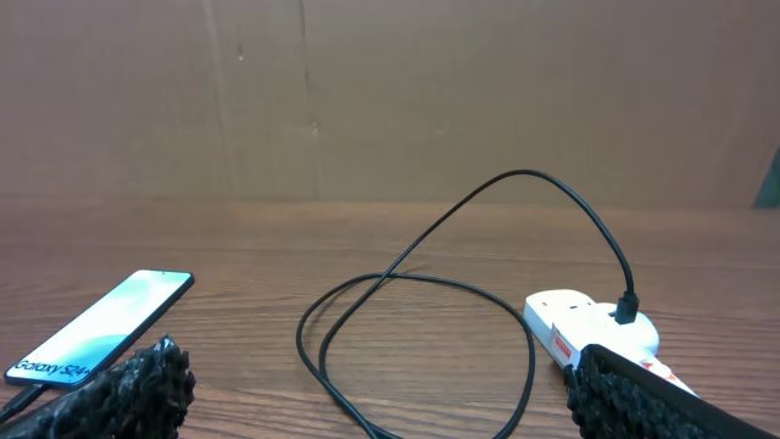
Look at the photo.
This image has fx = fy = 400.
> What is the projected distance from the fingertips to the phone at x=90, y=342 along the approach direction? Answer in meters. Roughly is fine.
About 0.20 m.
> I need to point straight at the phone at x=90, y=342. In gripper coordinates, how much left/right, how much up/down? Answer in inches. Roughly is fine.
10 in left, 7 in down.
